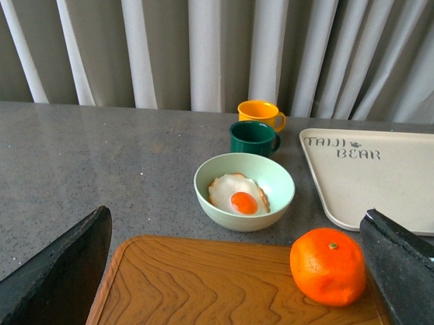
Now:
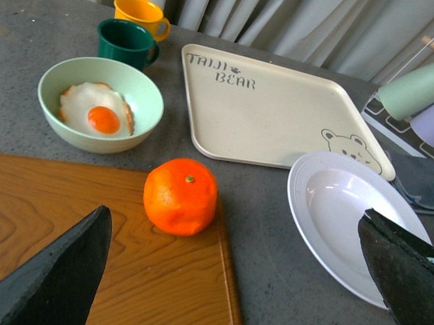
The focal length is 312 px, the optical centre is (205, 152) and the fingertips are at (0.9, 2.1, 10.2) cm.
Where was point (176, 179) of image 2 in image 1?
[320, 246]
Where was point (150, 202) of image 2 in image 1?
[298, 270]
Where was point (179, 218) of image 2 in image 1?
[329, 285]
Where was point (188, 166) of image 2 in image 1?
[329, 234]
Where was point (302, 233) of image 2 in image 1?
out of view
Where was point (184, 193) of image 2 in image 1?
[330, 259]
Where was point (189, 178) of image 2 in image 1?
[332, 245]
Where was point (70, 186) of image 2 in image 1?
[225, 260]
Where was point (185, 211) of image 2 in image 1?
[334, 276]
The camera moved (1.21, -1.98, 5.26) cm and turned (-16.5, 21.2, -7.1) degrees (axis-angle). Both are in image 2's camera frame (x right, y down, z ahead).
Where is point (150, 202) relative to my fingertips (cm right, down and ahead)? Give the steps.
Match in image 1: (298, 270)
Lens distortion: small
With the camera's turn undone = (298, 270) rotated by (16.5, -21.2, 7.1) degrees = (169, 175)
Parallax in y = 175 - 202 = -27 px
Pixels from centre = 175 - 152 = 23 px
Depth = (focal length * move down - pixels from centre * move ahead) / parallax = (312 * (-1.98) - 23 * 5.26) / (-27) = (-617.76 - 120.98) / (-27) = -738.74 / (-27) = 27.4 cm
Right of the camera = (x - centre x) * depth / focal length = (150 - 205) * 27.4 / 312 = -4.8 cm
Down from the camera = (y - centre y) * depth / focal length = (202 - 152) * 27.4 / 312 = 4.4 cm
Offset = (right, down, depth) - fingertips = (-4.8, 4.4, 27.4) - (0.9, 2.1, 10.2) = (-5.7, 2.3, 17.2) cm
Would closing now pinch that exact spot? no
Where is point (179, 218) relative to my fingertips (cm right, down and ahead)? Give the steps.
Match in image 1: (329, 285)
Lens distortion: small
With the camera's turn undone = (329, 285) rotated by (16.5, -21.2, 7.1) degrees = (193, 188)
Parallax in y = 188 - 218 = -30 px
Pixels from centre = 188 - 152 = 36 px
Depth = (focal length * move down - pixels from centre * move ahead) / parallax = (312 * (-1.98) - 36 * 5.26) / (-30) = (-617.76 - 189.36) / (-30) = -807.12 / (-30) = 26.9 cm
Right of the camera = (x - centre x) * depth / focal length = (179 - 205) * 26.9 / 312 = -2.2 cm
Down from the camera = (y - centre y) * depth / focal length = (218 - 152) * 26.9 / 312 = 5.7 cm
Offset = (right, down, depth) - fingertips = (-2.2, 5.7, 26.9) - (0.9, 2.1, 10.2) = (-3.1, 3.6, 16.7) cm
Would closing now pinch that exact spot? no
